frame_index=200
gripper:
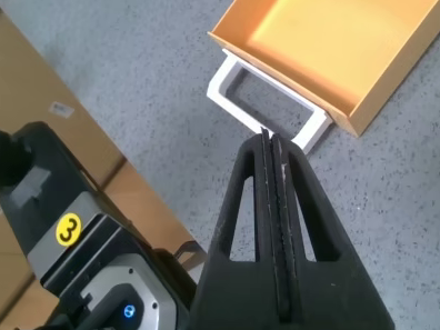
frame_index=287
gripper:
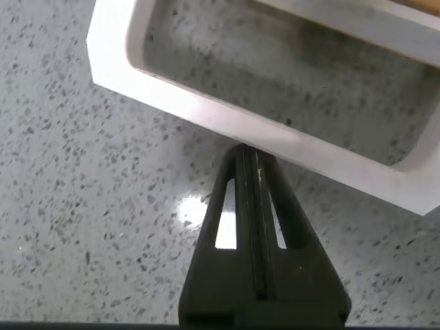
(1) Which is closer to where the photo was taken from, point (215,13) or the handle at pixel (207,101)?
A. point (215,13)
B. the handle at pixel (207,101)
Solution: B
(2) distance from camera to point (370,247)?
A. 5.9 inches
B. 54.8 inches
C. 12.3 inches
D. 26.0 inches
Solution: A
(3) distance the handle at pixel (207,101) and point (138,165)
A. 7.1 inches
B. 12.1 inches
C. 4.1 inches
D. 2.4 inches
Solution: D
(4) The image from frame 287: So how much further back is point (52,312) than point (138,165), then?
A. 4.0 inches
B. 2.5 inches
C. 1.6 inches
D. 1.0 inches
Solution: D
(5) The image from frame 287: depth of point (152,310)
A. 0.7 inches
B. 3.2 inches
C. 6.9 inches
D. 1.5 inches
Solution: C
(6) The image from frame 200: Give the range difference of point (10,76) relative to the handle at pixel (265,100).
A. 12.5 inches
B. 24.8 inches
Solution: B
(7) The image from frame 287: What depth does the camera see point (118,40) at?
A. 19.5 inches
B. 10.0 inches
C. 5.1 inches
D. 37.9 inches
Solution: C
